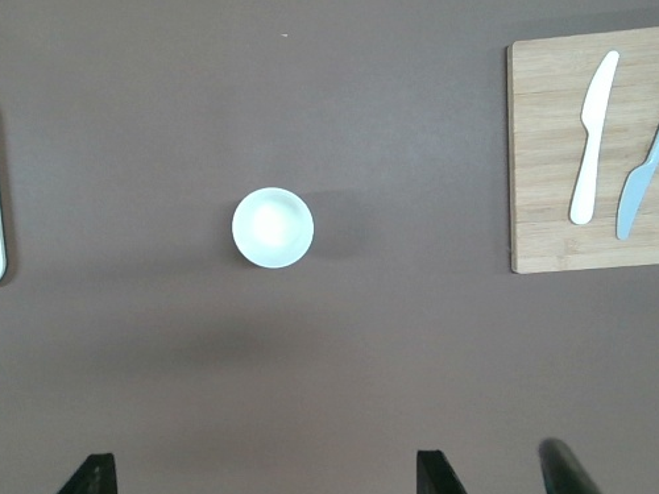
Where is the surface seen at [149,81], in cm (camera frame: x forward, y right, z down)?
(54.4, -19.3, -17.8)

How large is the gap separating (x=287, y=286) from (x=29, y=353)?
12.51 inches

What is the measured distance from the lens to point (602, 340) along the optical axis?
584mm

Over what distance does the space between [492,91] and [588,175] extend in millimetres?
132

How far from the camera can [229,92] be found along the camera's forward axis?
0.547m

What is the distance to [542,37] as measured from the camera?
0.547 meters

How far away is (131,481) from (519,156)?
0.583 metres

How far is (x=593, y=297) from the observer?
578mm

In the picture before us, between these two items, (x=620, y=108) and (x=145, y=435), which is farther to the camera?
(x=145, y=435)

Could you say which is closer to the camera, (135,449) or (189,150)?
(189,150)

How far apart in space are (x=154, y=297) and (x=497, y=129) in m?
0.418

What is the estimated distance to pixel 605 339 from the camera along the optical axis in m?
0.583

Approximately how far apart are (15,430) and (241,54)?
0.516 meters

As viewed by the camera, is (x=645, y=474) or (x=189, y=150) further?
(x=645, y=474)

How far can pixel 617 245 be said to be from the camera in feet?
1.832

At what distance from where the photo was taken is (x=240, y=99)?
0.548 meters

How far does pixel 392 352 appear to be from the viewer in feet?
1.907

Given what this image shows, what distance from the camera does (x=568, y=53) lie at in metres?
0.535

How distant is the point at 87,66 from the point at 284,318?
13.65 inches

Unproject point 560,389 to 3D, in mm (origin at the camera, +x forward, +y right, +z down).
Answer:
(589, 264, 164)

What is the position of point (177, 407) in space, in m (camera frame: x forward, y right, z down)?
(0.584, -0.180, 0.190)
